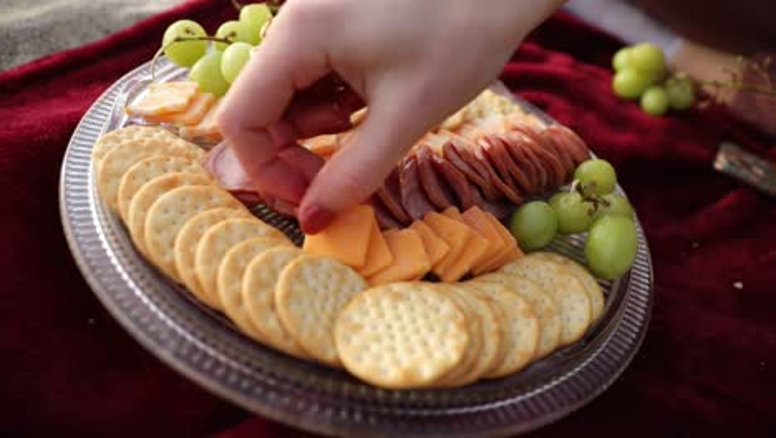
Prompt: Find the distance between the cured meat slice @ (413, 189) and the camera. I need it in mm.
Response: It's 498 millimetres away.

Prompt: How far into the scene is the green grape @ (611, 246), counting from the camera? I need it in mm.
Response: It's 485 millimetres away.

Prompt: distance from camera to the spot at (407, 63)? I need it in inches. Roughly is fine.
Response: Estimated at 16 inches.

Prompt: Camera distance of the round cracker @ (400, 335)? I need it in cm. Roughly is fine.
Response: Roughly 43 centimetres from the viewpoint.

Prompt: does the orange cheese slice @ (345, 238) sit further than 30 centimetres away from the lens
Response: yes

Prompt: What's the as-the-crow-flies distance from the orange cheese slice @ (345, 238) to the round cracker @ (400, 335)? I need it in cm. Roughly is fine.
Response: I get 5 centimetres.

